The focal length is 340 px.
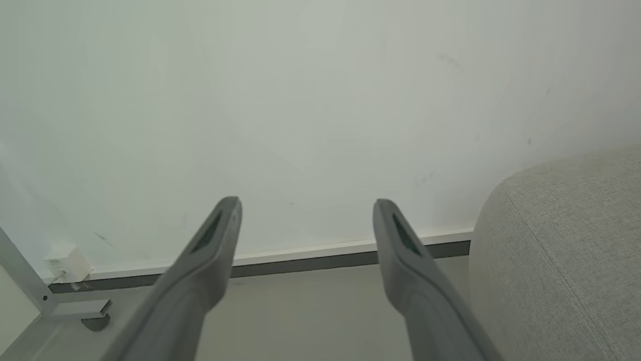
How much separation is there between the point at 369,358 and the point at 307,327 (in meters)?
0.15

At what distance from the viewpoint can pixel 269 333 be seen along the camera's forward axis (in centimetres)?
71.4

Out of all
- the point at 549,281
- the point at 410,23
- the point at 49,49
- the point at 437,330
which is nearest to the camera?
the point at 437,330

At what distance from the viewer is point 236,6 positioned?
0.58 meters

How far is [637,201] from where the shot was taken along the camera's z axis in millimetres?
299

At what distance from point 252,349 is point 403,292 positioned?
709 mm

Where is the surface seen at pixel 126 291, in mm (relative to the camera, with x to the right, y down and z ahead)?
(-559, 318, 932)

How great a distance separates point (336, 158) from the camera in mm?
692

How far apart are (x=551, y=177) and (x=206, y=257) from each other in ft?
1.39

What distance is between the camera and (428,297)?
0.07 m

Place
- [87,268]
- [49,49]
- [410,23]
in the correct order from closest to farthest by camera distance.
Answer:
[410,23], [49,49], [87,268]

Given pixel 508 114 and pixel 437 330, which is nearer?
pixel 437 330

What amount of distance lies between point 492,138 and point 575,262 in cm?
39.4

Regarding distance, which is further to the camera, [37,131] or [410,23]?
[37,131]

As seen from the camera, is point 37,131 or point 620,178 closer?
point 620,178

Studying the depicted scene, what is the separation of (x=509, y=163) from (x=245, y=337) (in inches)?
25.82

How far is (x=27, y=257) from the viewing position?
95.4 cm

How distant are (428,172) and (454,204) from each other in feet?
0.32

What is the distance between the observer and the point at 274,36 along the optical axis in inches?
23.33

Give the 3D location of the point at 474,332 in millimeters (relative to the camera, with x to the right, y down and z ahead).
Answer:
(30, 30, 65)

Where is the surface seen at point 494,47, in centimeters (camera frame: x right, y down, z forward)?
(29.0, -22.1, 56.3)

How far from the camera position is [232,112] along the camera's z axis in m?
0.67

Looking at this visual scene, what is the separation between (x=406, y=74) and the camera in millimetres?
600
